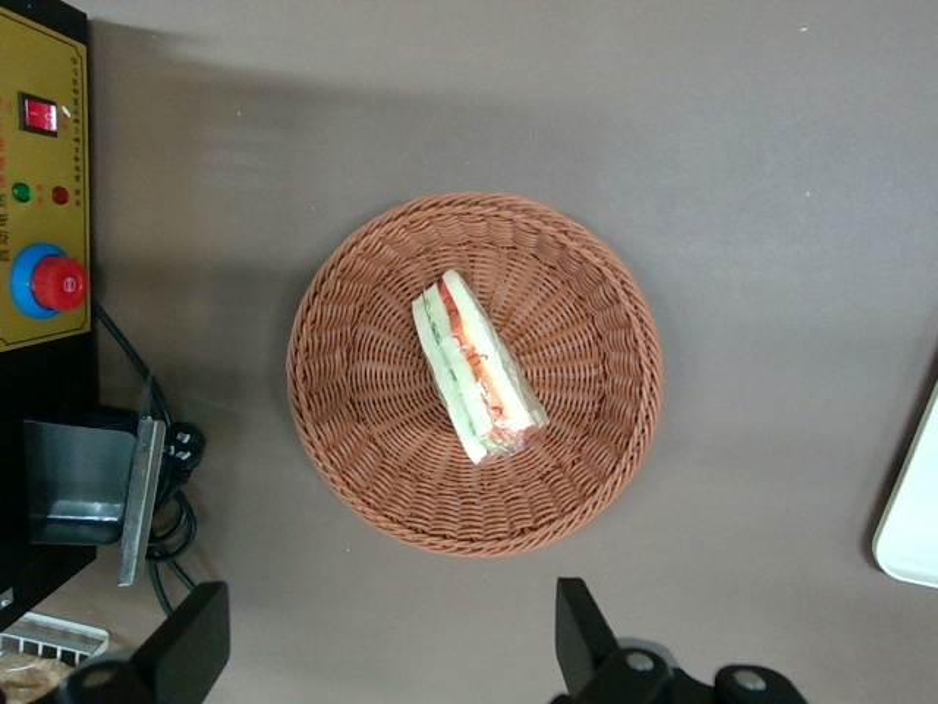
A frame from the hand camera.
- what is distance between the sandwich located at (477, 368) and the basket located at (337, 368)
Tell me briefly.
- Just about 14.9 centimetres.
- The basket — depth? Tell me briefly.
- That's 48.7 centimetres.
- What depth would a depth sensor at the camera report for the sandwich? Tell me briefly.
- It's roughly 39.7 centimetres from the lens.
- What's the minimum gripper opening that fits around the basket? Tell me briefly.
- Roughly 29.4 centimetres.
